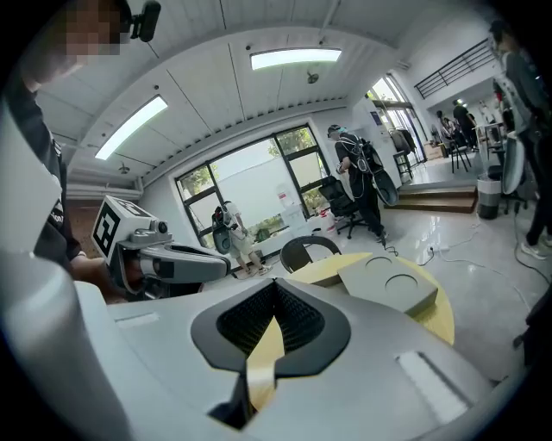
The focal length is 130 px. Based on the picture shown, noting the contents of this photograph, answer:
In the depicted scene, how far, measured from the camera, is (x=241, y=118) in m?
2.239

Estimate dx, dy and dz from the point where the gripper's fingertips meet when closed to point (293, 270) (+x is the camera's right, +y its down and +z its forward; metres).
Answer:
(0.140, 0.368, 0.861)

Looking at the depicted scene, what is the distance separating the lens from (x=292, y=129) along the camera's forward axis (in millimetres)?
2805

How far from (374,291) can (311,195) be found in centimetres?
287.3

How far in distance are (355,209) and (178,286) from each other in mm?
2374

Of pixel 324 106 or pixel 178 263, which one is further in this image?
pixel 324 106

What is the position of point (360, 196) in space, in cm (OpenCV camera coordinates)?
(114.3, -26.3, 158.1)

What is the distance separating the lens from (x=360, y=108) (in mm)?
2617

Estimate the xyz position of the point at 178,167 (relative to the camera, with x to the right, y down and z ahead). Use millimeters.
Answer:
(-2197, -1087, 2404)

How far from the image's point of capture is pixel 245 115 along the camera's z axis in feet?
7.203

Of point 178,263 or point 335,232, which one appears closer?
point 178,263

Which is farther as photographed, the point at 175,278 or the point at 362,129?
the point at 362,129

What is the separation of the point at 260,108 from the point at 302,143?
1235 millimetres

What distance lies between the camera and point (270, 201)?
290.4 cm

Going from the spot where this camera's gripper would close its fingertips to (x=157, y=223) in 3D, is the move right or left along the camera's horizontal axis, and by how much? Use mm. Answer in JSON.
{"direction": "left", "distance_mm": 166}

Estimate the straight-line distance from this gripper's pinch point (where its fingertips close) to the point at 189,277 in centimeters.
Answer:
9.0

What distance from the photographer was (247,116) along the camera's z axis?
225.2 cm

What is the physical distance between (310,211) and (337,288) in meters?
2.707

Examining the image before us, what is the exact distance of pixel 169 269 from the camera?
11.0 centimetres

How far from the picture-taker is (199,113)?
5.183 ft

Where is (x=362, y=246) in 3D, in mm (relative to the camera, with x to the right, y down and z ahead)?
(1223, 437, 1635)

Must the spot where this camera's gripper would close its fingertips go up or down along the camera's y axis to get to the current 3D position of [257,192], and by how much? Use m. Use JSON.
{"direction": "up", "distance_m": 0.583}

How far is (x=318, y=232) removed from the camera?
8.158ft

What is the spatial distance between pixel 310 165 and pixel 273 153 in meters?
0.903

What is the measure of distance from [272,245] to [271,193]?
114.0 cm
